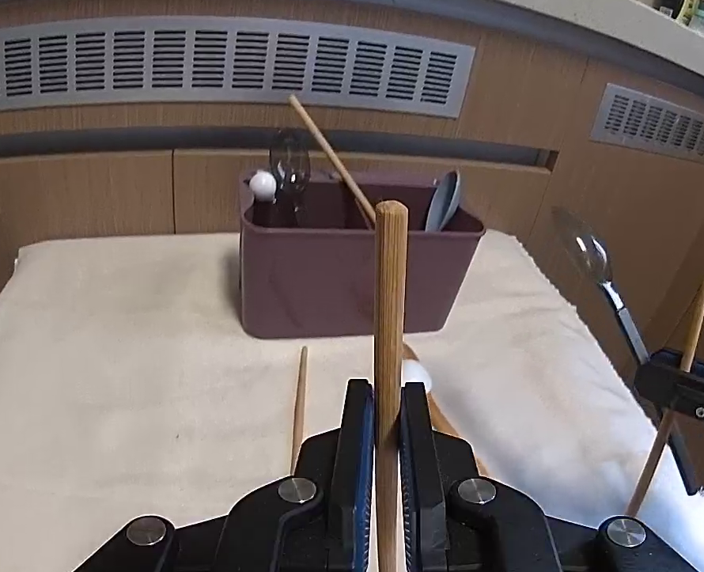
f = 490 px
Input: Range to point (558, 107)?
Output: 50.2 cm
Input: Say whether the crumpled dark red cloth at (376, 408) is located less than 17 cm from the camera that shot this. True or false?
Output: No crumpled dark red cloth in view, so I can't say.
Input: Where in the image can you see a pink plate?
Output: I can't find the pink plate in this picture.
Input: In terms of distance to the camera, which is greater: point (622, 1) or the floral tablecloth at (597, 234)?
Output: I can't find the floral tablecloth in this picture.
